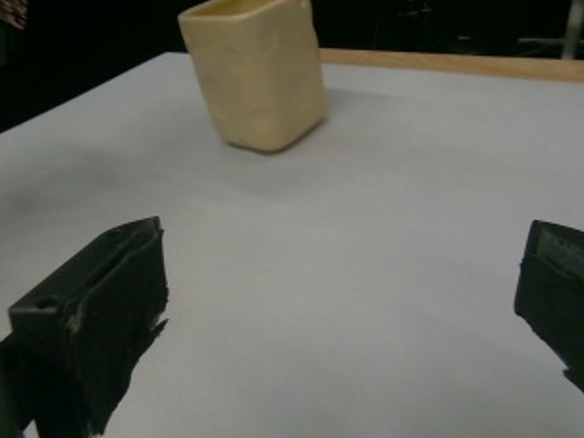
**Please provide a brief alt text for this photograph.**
A pale yellow, cup-like container stands on a white table beyond the dark jaws of an open gripper.

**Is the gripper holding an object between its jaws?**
No, the space between the jaws is empty.

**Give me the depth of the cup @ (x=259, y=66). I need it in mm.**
299 millimetres

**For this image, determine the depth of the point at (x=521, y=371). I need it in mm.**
171 millimetres

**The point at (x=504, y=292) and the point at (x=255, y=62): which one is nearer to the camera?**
the point at (x=504, y=292)

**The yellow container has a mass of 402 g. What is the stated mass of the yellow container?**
402 g

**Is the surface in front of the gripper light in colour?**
Yes, the surface is white or light grey.

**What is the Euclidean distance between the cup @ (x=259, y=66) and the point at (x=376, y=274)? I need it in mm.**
171 millimetres

